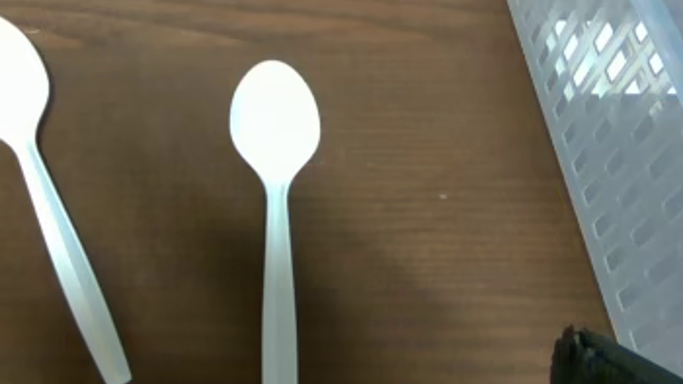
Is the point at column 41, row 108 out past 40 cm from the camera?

no

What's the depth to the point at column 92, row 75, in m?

0.261

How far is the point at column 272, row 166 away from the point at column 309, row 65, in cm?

5.9

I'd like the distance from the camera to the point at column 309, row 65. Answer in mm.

283

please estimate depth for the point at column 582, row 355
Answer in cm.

9.5

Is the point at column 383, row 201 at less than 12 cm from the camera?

no

